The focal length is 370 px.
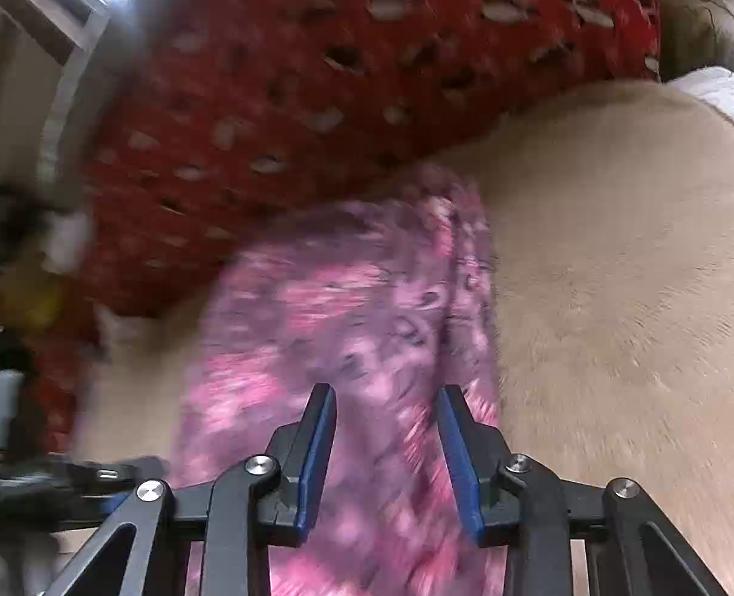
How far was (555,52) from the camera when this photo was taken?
24.5 cm

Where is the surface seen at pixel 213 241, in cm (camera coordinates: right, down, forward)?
(-21.6, -7.9, 49.0)

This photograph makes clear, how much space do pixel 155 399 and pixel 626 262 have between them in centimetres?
45.1

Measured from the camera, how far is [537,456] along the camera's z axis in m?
0.127

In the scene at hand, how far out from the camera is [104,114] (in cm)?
33.3

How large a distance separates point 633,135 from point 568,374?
163 millimetres

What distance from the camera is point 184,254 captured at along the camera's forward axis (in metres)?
0.518

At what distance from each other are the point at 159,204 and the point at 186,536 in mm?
488

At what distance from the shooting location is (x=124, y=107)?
1.088ft

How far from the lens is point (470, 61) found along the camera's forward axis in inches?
10.71

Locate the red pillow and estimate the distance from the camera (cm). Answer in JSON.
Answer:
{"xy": [373, 35], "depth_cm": 26.5}

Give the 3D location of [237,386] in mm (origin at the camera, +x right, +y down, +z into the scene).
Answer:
(-83, 57, 224)

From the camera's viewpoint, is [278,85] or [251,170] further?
[251,170]

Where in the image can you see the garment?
(350,318)

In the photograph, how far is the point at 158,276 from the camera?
0.571m

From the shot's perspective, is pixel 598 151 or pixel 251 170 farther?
pixel 251 170

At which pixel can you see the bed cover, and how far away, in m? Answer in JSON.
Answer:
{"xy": [675, 306], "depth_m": 0.114}

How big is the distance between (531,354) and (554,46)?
10.87 inches

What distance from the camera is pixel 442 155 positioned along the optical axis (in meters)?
0.296

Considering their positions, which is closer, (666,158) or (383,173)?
(666,158)
